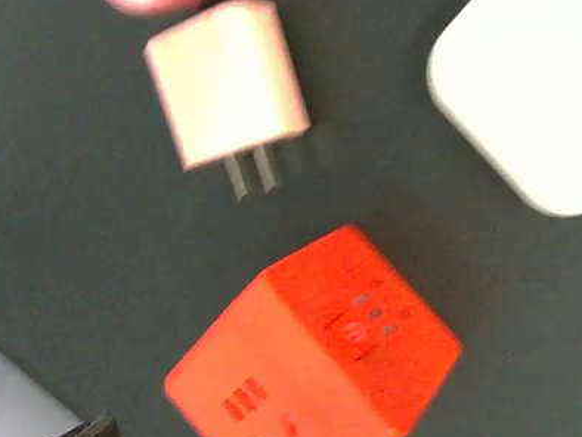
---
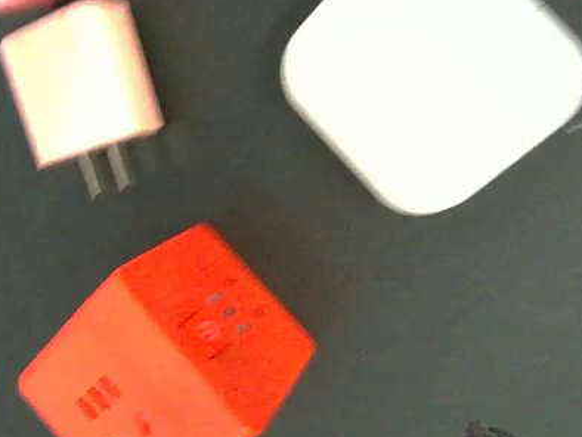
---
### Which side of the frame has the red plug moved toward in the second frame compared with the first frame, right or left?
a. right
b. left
b

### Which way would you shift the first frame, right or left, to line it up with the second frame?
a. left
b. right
a

